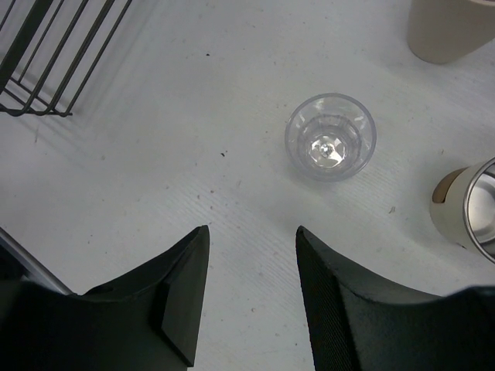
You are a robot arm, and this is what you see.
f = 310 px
Is the horizontal gap from the beige tumbler at (447, 28) to the left edge bigger than half the image width?
yes
Which half of the photo should I crop off to keep the beige tumbler at (447, 28), left or right?
left
Tapping the small tan-lined cup at (462, 200) on its left edge sends it which way, away from the centre or toward the centre of the image?
away from the centre
The small tan-lined cup at (462, 200) should sit in the middle of the final image. Trimming is not allowed, only adding canvas: which side, right or left?
right
